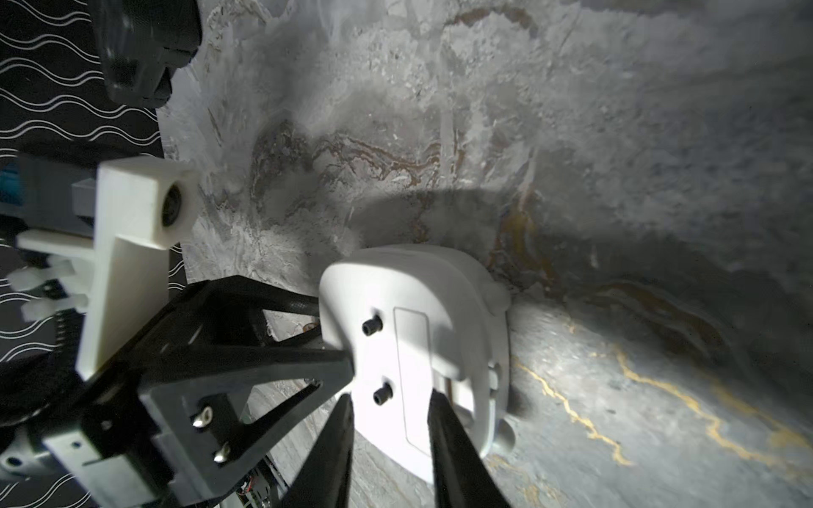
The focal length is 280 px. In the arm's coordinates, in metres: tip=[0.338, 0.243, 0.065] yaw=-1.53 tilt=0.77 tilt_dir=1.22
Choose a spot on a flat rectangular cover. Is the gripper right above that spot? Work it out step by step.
Flat rectangular cover: pixel (411, 352)
Going straight down, the gripper lands at: (426, 385)
Offset right in the picture ~ -0.008 m
Offset up in the picture ~ 0.010 m
Picture right, in the arm's axes = (cos(yaw), sin(yaw)) = (cos(-1.53), sin(-1.53)) = (0.041, -0.999)
Picture up, in the arm's axes = (-sin(yaw), cos(yaw)) = (0.999, 0.041)
Move = offset right * picture right + offset up * picture up = -0.008 * (0.041, -0.999) + 0.010 * (0.999, 0.041) = (0.010, 0.008) m
New position = tip + move = (0.338, 0.243) + (0.010, 0.008) = (0.348, 0.251) m
Length of the move = sqrt(0.010**2 + 0.008**2) = 0.013 m
Lined up (within 0.02 m)? 0.013 < 0.02, so yes
